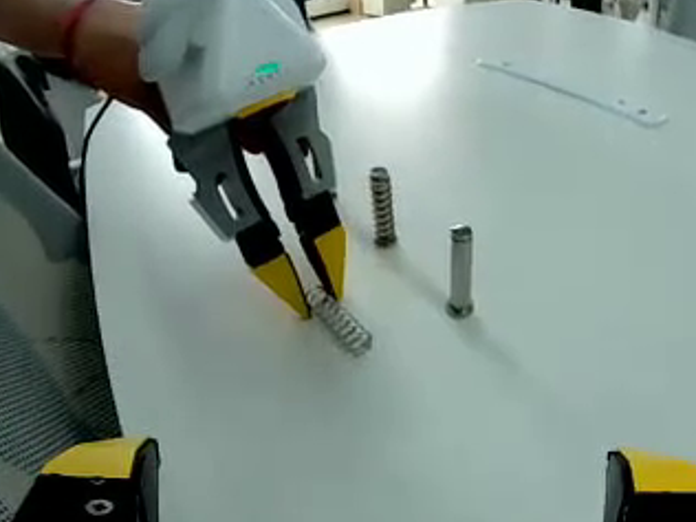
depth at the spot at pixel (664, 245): 29.0 cm
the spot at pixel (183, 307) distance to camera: 30.7 cm
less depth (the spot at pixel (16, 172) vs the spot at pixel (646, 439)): the spot at pixel (646, 439)
